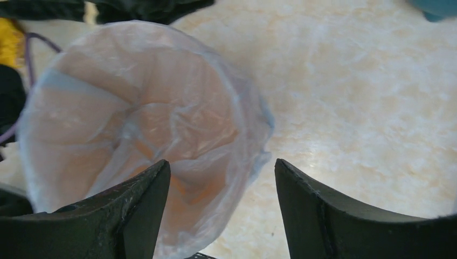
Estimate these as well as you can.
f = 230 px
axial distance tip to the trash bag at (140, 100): 18.1cm.
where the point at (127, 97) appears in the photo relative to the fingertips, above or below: Above.
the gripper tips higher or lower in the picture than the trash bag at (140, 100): Lower.
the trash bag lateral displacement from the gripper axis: Left: 12.8cm.
